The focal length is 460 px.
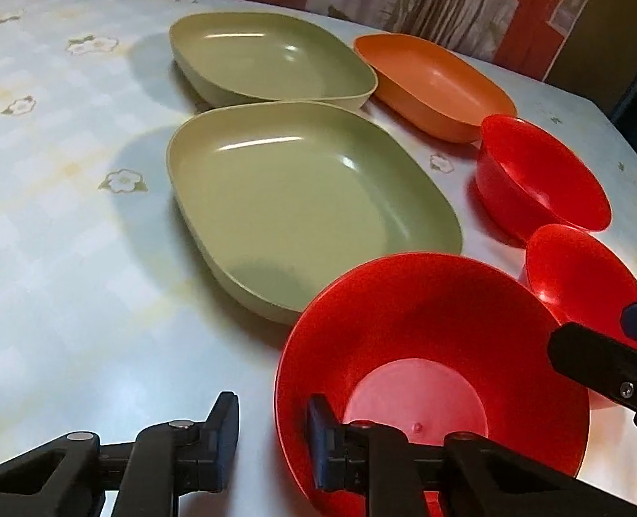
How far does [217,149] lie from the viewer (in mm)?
255

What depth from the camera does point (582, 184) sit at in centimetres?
31.3

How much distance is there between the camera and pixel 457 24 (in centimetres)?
56.7

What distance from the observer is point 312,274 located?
224mm

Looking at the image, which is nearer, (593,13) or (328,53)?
(328,53)

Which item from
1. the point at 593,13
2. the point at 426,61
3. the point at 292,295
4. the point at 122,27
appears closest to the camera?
the point at 292,295

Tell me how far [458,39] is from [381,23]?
0.118 m

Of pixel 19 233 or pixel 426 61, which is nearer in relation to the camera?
pixel 19 233

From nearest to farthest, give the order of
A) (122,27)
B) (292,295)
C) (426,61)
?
(292,295) < (122,27) < (426,61)

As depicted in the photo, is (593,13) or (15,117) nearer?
(15,117)

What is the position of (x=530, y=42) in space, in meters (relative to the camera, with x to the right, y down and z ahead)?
(0.331, -0.335, 0.591)

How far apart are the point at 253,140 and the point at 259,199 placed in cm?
4.6

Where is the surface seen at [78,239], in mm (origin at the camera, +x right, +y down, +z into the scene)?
(-113, -10, 195)

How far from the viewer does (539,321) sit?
0.172 meters

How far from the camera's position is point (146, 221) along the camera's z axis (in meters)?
0.214

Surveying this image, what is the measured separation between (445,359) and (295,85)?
0.760 ft

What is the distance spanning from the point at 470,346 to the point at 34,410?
0.588 ft

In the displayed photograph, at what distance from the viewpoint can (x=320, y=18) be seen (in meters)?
0.456

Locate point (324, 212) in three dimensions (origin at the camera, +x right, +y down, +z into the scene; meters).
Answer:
(0.003, -0.025, 0.254)

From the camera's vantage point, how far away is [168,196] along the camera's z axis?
0.228m

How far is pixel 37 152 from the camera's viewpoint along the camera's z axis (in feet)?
0.716

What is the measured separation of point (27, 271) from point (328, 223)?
6.16 inches

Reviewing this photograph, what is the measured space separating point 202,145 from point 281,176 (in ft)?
0.160
